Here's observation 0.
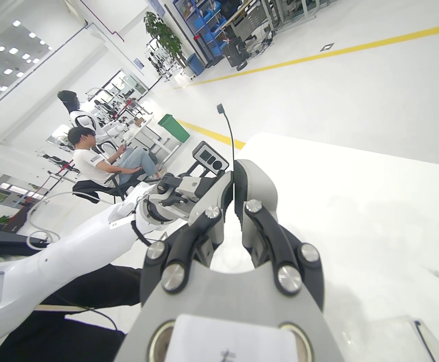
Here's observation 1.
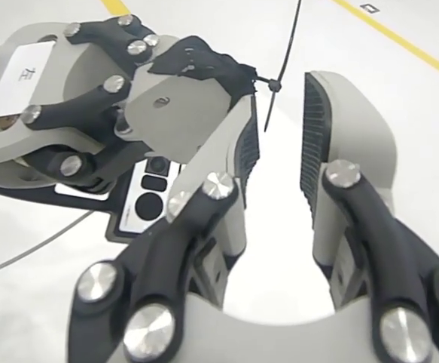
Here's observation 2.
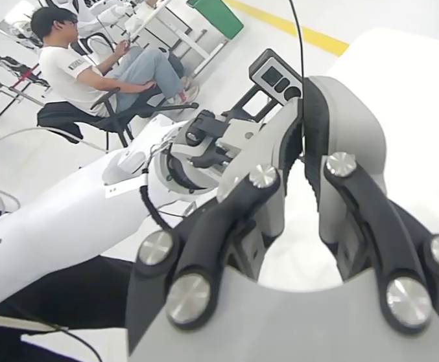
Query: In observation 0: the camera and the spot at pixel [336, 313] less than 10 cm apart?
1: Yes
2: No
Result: 2
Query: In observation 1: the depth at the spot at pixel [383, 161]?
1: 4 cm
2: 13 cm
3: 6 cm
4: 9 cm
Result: 4
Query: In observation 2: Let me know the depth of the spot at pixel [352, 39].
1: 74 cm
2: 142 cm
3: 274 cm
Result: 2
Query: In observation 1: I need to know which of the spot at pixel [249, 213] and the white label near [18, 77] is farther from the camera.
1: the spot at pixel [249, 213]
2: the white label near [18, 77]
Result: 1
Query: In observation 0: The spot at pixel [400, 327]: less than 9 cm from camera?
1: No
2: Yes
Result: 1
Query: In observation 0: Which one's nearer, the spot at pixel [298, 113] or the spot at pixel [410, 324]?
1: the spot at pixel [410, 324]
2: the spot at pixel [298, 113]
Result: 1
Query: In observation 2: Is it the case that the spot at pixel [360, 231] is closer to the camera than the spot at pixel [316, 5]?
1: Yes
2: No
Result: 1
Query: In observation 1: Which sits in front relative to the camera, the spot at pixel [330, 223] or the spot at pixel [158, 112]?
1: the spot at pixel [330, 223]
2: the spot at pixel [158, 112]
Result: 1
